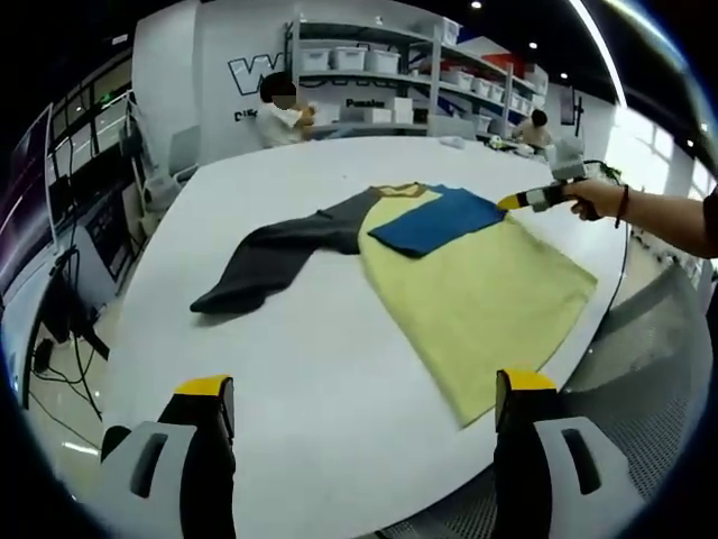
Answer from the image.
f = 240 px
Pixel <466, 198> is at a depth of 47.6 cm.
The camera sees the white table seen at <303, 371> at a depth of 19.1 cm.
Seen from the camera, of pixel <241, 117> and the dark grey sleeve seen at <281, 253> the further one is pixel <241, 117>.
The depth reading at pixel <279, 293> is 26.1 cm.
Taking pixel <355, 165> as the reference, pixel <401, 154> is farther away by 14.1 cm.
